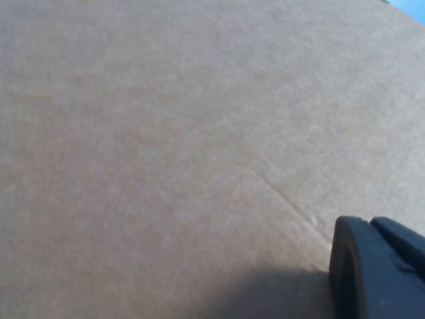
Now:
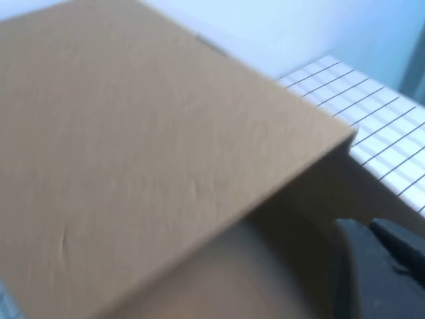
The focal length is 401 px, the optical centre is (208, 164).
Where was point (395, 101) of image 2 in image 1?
out of view
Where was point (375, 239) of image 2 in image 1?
on the gripper
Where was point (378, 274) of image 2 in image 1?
on the gripper
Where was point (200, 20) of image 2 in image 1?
out of view
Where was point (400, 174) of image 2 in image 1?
out of view
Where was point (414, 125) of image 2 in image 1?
out of view
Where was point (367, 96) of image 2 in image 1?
out of view
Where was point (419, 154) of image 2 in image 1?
out of view
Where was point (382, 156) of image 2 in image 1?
out of view
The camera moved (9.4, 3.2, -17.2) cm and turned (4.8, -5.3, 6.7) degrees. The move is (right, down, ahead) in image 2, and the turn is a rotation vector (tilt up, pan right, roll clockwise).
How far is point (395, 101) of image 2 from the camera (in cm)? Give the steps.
Same point in image 1: out of view, so can't triangulate
Depth ≈ 80.9 cm
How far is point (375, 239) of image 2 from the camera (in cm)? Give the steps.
Same point in image 1: it moves with the camera, so can't triangulate
Depth ≈ 10.0 cm
